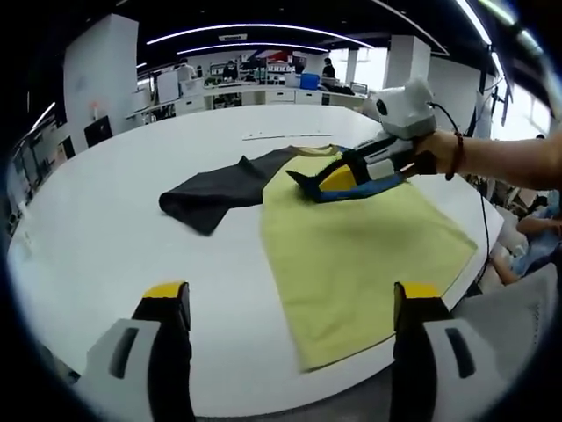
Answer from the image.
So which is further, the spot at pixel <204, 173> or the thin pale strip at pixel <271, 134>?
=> the thin pale strip at pixel <271, 134>
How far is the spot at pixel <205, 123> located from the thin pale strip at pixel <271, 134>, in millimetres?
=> 345 mm
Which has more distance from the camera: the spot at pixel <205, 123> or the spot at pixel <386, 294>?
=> the spot at pixel <205, 123>
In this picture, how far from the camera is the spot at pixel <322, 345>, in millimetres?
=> 136 mm
